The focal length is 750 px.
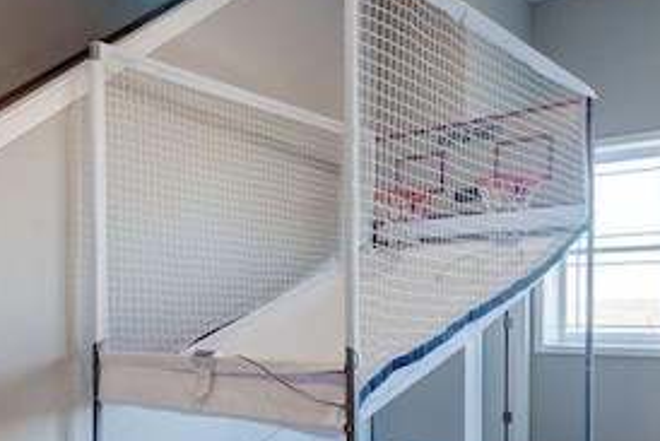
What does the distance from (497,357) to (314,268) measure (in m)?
1.59

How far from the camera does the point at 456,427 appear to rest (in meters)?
4.78

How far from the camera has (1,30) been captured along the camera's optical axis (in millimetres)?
4111

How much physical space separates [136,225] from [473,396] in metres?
2.56

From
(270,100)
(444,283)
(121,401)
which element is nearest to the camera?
(121,401)

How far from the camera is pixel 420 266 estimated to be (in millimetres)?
3366

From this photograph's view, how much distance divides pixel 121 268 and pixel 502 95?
8.88 feet

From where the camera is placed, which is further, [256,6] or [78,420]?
[256,6]

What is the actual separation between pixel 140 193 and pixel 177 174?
28cm

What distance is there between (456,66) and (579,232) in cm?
123

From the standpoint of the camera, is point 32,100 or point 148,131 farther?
point 148,131

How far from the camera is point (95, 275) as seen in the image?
9.88 feet

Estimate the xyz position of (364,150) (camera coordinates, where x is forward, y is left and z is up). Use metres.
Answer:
(3.27, -0.12, 0.28)

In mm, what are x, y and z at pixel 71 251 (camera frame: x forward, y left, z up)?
(2955, 1063, -121)

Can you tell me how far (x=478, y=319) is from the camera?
3.03m

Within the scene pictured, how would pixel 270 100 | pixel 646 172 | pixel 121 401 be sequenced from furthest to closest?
pixel 646 172
pixel 270 100
pixel 121 401

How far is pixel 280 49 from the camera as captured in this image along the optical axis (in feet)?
15.1

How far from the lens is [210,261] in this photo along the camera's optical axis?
382 centimetres

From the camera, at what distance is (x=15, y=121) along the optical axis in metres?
2.77

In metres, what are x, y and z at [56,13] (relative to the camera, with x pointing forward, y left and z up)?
(4.44, 1.64, 1.23)

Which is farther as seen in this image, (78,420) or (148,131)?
(148,131)

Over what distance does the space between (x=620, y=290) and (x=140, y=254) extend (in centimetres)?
376

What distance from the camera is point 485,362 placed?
530cm
